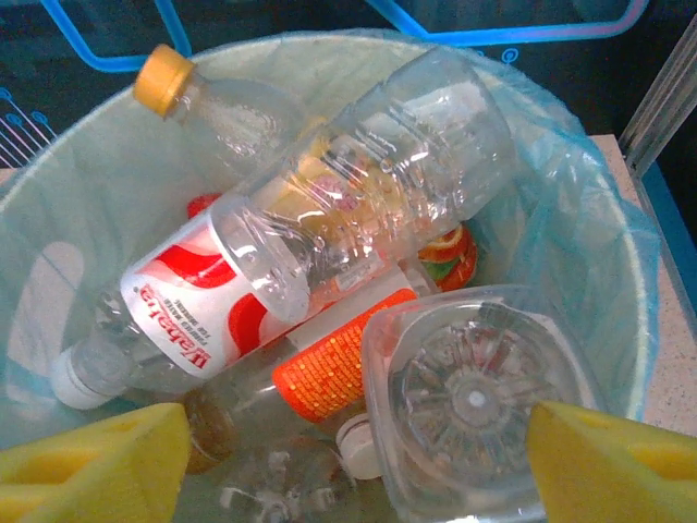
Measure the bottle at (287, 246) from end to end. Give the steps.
Actual span ≈ 23.4 cm
Opposite edges: (67, 403), (493, 101)
Apparent span = √((493 − 67)² + (403 − 101)²) = 522 px
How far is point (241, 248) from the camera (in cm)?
16.0
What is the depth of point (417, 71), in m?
0.180
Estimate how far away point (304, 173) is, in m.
0.167
